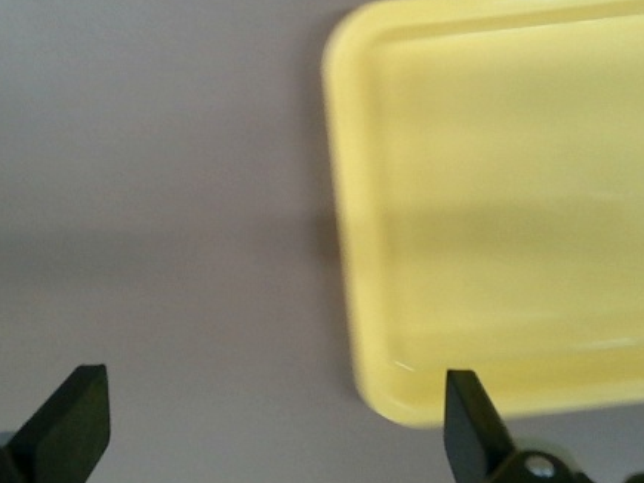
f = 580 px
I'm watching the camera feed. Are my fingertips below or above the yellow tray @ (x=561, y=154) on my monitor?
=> below
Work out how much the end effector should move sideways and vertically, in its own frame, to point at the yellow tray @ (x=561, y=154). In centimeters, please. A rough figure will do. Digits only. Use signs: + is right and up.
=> +16, +5
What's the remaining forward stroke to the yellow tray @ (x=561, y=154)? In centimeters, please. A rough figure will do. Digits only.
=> 19
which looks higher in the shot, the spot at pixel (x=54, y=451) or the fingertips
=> the fingertips
